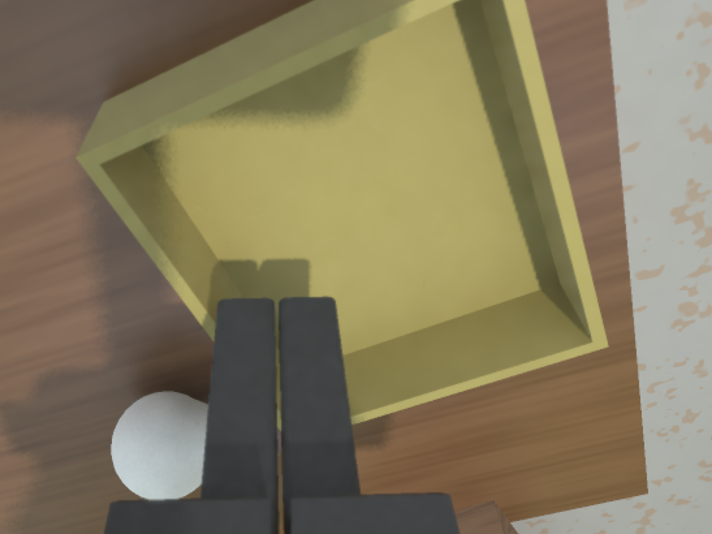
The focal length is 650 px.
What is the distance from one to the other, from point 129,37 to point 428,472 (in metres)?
0.162

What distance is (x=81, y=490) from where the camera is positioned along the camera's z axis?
0.686 ft

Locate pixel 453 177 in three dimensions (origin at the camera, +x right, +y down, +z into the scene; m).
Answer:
(0.021, -0.020, 0.146)

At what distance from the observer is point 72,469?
0.663ft

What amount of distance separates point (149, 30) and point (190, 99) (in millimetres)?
24

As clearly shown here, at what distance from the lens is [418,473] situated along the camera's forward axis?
8.58 inches

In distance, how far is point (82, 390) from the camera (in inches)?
7.09

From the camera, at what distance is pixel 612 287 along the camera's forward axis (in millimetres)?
175

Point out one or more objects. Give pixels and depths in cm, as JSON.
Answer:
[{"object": "bulb", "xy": [162, 446], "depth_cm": 16.2}, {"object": "tray", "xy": [370, 179], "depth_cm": 14.4}]

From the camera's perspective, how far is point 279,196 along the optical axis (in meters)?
0.144

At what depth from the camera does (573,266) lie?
13.7cm

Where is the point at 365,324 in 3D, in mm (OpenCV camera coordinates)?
(2, 15, 170)

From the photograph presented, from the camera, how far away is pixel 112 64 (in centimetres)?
12.4
